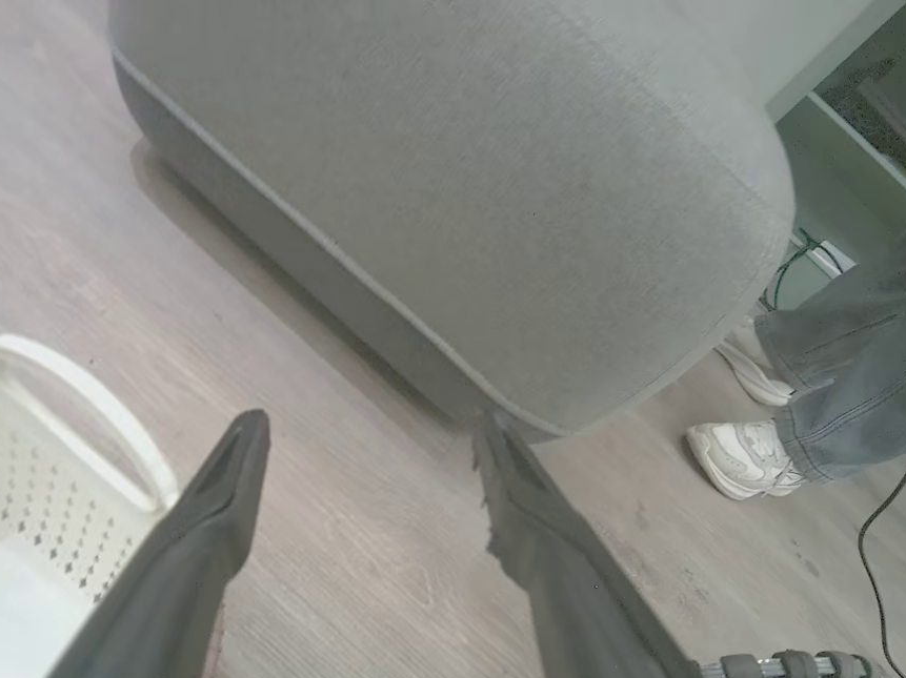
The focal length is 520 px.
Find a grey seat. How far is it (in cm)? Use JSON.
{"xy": [499, 164], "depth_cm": 34.7}
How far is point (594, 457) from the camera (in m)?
0.658
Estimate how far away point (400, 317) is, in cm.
44.3
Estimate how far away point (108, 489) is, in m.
0.232
